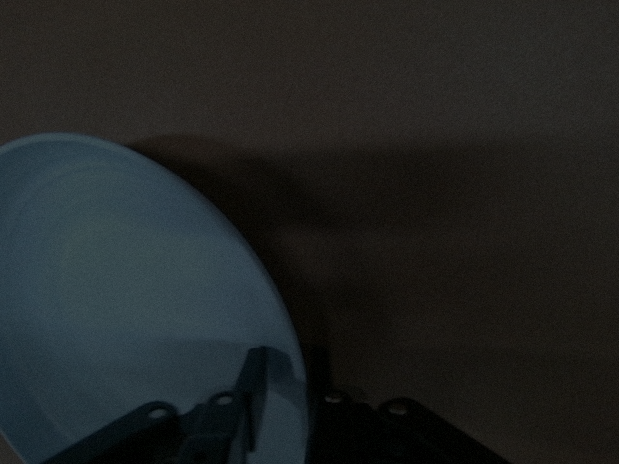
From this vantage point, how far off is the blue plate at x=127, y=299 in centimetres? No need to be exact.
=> The estimated depth of the blue plate at x=127, y=299 from the camera is 18 cm.
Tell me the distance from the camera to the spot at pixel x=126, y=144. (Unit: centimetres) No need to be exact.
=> The range from the camera to the spot at pixel x=126, y=144 is 17 cm.
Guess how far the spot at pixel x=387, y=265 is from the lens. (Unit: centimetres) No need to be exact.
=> The distance from the camera to the spot at pixel x=387, y=265 is 14 cm.
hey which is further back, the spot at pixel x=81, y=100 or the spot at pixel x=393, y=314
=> Measured from the camera, the farther of the spot at pixel x=81, y=100 and the spot at pixel x=393, y=314 is the spot at pixel x=81, y=100.
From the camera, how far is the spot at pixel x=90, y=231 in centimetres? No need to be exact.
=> From the lens, the spot at pixel x=90, y=231 is about 17 cm away.
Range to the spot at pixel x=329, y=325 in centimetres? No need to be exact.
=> The distance between the lens and the spot at pixel x=329, y=325 is 15 cm.
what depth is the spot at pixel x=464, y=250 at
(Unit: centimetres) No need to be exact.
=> The distance between the lens and the spot at pixel x=464, y=250 is 13 cm.
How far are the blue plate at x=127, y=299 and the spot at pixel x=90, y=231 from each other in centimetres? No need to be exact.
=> In the real scene, the blue plate at x=127, y=299 and the spot at pixel x=90, y=231 are separated by 4 cm, point to point.
